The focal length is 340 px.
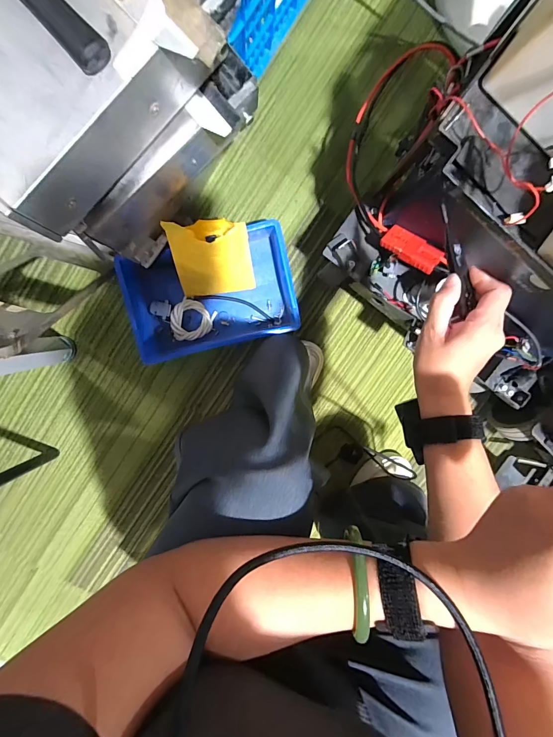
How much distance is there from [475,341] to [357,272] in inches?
11.10

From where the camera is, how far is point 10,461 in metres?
0.75

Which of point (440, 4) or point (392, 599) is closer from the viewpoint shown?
point (392, 599)

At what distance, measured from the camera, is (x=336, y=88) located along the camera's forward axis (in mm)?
663

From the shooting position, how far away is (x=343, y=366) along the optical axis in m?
0.74

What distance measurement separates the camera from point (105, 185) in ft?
1.14

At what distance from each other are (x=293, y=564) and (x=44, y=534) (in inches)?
32.04

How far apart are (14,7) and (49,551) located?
0.93 m

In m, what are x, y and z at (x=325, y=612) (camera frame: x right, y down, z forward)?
(0.030, 0.151, 0.211)

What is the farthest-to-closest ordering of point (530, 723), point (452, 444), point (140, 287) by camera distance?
point (140, 287)
point (452, 444)
point (530, 723)

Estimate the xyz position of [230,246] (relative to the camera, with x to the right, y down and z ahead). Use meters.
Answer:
(-0.076, -0.202, 0.565)

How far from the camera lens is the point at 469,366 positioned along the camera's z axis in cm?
30.2

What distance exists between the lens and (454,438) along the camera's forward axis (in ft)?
0.96

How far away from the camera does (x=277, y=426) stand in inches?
11.83

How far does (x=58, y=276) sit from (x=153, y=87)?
51.2 centimetres

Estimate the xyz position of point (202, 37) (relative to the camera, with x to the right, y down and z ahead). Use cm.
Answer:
(-6.0, -26.5, 27.3)

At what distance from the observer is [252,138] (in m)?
0.66

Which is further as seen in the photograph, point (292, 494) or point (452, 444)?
point (452, 444)

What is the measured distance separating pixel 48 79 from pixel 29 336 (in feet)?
0.94

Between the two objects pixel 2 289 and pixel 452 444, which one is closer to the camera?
pixel 452 444

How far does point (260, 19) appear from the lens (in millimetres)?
534

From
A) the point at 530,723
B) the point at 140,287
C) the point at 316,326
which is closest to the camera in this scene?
the point at 530,723

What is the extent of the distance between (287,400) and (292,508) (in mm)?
134
